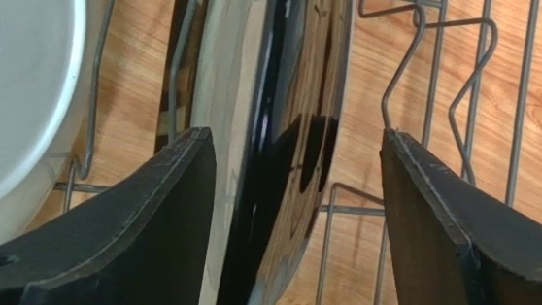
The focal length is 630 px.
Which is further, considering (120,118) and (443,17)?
(443,17)

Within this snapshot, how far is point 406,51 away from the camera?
0.329 m

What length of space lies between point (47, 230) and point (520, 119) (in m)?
0.231

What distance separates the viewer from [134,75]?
30.0 cm

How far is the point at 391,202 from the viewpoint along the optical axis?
13.7 centimetres

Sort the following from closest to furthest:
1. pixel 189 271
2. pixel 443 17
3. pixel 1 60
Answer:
pixel 189 271, pixel 1 60, pixel 443 17

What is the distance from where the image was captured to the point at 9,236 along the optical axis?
242mm

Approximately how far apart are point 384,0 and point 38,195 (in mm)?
196

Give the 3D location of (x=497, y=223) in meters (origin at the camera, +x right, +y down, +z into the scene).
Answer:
(0.032, 0.010, 0.089)

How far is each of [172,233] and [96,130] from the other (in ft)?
0.677

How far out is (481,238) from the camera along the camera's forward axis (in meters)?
0.084

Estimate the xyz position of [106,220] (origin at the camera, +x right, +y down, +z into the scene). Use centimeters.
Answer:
(-2.4, 1.0, 9.3)

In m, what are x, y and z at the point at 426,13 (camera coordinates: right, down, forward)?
(0.086, -0.077, 0.335)

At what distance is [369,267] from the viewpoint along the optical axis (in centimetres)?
34.1

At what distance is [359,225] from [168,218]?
244mm

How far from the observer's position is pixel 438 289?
91mm

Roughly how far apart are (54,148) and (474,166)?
22.6cm

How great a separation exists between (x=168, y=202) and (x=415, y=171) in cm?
4.4

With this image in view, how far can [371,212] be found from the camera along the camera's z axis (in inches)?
13.18

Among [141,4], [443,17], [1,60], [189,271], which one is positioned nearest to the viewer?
[189,271]

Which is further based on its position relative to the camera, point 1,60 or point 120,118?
point 120,118

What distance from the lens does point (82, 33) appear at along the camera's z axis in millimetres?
232
